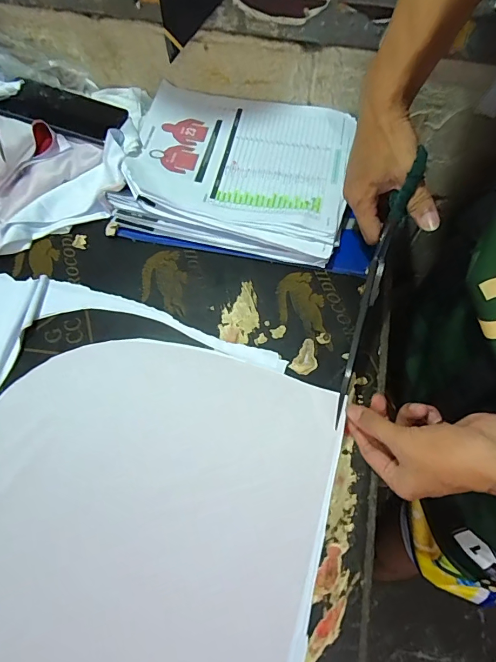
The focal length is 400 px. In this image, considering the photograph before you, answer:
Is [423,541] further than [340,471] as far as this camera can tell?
Yes

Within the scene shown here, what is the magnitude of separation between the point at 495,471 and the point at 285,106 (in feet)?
1.719

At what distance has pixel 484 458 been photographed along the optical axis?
28.9cm

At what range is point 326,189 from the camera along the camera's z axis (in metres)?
0.501

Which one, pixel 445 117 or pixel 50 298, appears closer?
pixel 50 298

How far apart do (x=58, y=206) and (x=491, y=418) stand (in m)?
0.536

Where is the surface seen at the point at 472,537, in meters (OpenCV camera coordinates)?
(0.240, 0.220, 0.424)

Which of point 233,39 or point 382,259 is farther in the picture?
point 233,39

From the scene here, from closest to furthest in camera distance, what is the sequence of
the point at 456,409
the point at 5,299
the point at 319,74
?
the point at 456,409
the point at 5,299
the point at 319,74

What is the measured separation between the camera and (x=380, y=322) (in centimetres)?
45.4

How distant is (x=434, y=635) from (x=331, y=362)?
96.2 centimetres

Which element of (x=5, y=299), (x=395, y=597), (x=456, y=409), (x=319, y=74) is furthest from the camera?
(x=395, y=597)

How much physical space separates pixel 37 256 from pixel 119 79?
0.306m

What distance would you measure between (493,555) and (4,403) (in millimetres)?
529

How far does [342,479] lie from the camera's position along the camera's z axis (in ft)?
1.268

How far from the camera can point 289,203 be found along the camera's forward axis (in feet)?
1.612

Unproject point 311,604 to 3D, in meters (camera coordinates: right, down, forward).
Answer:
(0.055, 0.237, 0.344)

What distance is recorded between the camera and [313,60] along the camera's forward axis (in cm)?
50.8

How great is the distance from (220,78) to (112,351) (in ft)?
1.337

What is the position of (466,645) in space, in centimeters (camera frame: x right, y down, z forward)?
(53.0, 76.1, 96.1)

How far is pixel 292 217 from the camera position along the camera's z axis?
48.0 centimetres

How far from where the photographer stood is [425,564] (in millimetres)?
498

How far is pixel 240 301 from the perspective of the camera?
47.4cm
